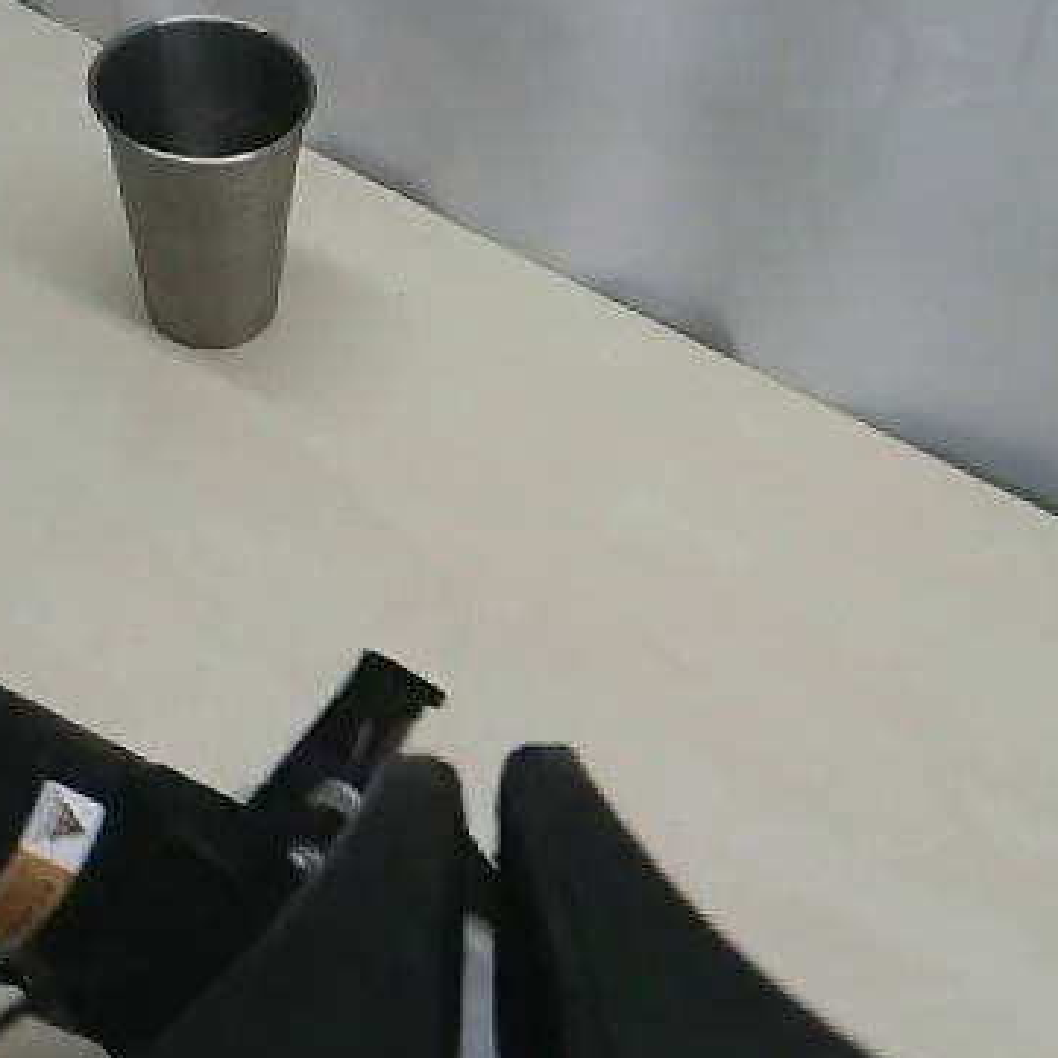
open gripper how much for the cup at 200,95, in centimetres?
around 7.7 centimetres
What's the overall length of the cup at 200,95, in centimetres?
around 14.1 centimetres
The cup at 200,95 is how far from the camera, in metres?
around 0.648 metres
